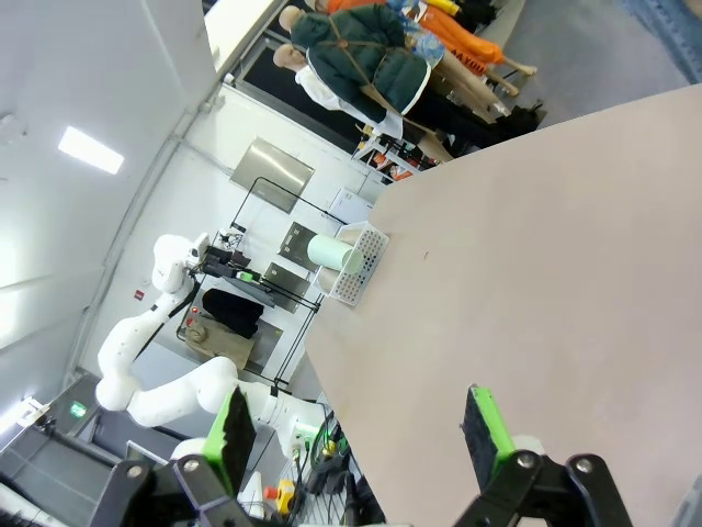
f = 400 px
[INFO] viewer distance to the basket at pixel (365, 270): 1.0 metres.
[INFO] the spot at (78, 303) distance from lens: 3.1 metres.
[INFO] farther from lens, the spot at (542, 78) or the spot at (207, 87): The spot at (207, 87).
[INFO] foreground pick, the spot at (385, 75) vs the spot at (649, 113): The spot at (649, 113).
